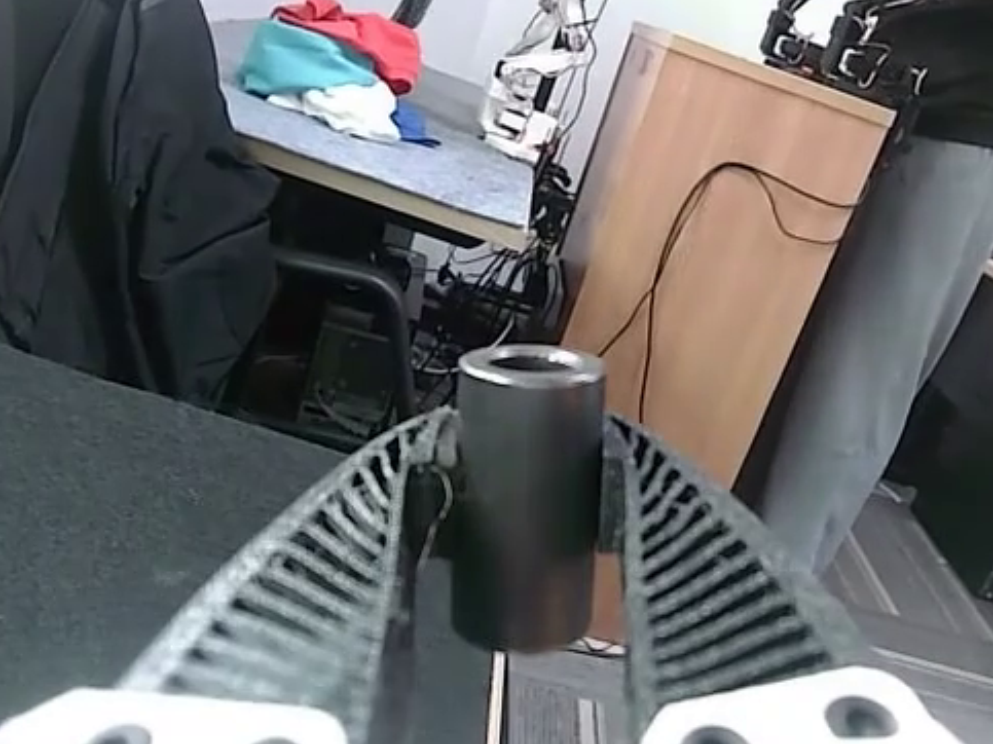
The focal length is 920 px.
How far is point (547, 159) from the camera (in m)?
1.128
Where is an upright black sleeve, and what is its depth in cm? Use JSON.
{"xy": [527, 510], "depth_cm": 12.2}
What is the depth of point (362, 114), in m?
0.920
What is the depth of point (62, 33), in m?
0.615
